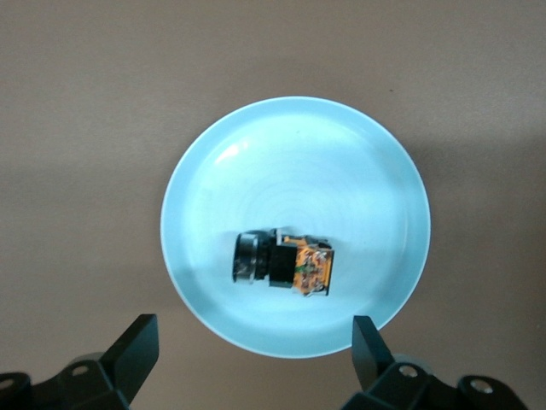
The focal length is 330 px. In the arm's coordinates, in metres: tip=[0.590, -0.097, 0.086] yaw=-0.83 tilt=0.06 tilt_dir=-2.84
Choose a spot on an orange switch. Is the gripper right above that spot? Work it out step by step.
Orange switch: pixel (295, 266)
Spot straight below the gripper: (264, 275)
Gap right in the picture ≈ 0.022 m
Gap up in the picture ≈ 0.015 m
Picture right, in the arm's axes = (cos(yaw), sin(yaw)) = (cos(-0.83), sin(-0.83)) = (0.675, -0.738)
Picture up, in the arm's axes = (-sin(yaw), cos(yaw)) = (0.738, 0.675)
Move = gap right * picture right + gap up * picture up = 0.022 * (0.675, -0.738) + 0.015 * (0.738, 0.675) = (0.026, -0.006) m
Target = tip + move = (0.590, -0.097) + (0.026, -0.006) = (0.616, -0.103) m
Distance to move = sqrt(0.026^2 + (-0.006)^2) = 0.027 m
Lined up (within 0.02 m)? 0.027 >= 0.02, so no
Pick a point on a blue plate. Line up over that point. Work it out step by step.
Blue plate: pixel (376, 172)
Spot straight below the gripper: (264, 275)
Gap right in the picture ≈ 0.080 m
Gap up in the picture ≈ 0.076 m
Picture right, in the arm's axes = (cos(yaw), sin(yaw)) = (cos(-0.83), sin(-0.83)) = (0.675, -0.738)
Picture up, in the arm's axes = (-sin(yaw), cos(yaw)) = (0.738, 0.675)
Move = gap right * picture right + gap up * picture up = 0.080 * (0.675, -0.738) + 0.076 * (0.738, 0.675) = (0.110, -0.008) m
Target = tip + move = (0.590, -0.097) + (0.110, -0.008) = (0.700, -0.105) m
Distance to move = sqrt(0.110^2 + (-0.008)^2) = 0.110 m
Already lined up (within 0.02 m)? 0.110 >= 0.02, so no
